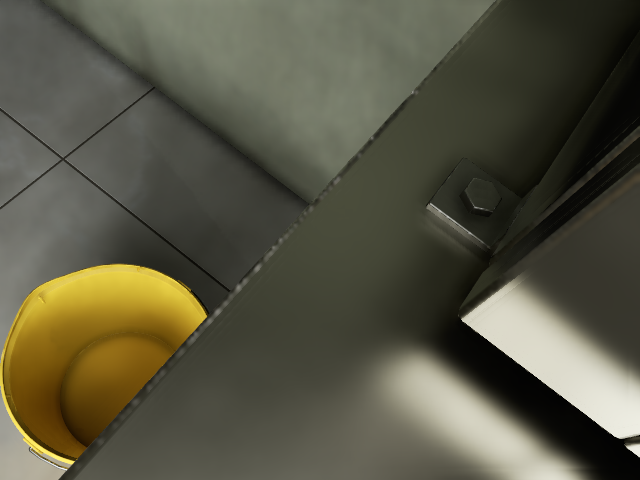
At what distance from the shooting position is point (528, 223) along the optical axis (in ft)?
0.575

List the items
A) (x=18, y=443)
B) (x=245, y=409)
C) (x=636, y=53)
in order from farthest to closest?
(x=18, y=443), (x=636, y=53), (x=245, y=409)

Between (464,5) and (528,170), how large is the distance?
53.8cm

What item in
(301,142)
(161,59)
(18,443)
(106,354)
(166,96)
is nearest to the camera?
(18,443)

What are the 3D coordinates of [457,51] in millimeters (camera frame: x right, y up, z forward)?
(59, 81, 260)

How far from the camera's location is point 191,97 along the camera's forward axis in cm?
122.5

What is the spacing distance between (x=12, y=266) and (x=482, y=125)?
3.338ft

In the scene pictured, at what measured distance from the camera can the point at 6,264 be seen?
1058 mm

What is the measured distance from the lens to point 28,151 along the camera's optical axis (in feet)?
3.803

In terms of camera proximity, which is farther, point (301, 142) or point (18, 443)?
point (301, 142)

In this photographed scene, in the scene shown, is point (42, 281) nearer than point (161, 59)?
Yes

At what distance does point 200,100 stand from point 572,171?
1.119 meters

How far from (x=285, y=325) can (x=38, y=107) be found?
3.904 ft

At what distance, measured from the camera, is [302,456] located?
0.174m

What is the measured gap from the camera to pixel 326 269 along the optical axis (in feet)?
0.662

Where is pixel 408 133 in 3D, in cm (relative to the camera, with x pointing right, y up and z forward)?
(3.4, 4.1, 23.4)

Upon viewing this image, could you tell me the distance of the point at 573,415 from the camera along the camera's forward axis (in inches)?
7.78

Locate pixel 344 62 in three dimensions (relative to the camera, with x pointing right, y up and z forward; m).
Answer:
(0.036, 0.262, 0.893)

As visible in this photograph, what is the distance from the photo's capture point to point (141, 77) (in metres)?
1.287

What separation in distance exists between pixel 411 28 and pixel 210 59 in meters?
0.449

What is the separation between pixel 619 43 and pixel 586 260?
198 mm

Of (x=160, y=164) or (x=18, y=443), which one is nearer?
(x=18, y=443)

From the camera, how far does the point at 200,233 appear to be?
1159 mm
